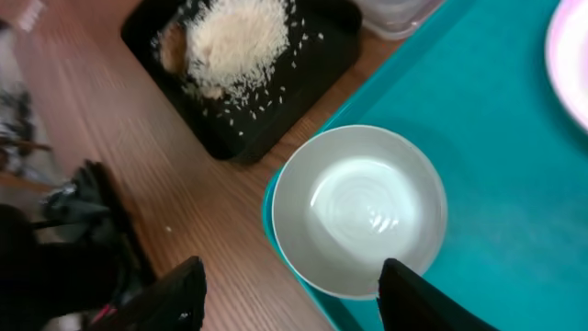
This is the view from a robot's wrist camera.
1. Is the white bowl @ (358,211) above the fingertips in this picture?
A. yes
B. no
A.
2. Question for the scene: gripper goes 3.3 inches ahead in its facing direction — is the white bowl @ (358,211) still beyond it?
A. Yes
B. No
A.
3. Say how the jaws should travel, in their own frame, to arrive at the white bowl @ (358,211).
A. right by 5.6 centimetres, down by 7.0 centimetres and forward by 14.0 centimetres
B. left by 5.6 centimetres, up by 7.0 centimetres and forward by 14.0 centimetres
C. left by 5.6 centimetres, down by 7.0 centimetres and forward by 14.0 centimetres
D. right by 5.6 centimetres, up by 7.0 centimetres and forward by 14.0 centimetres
A.
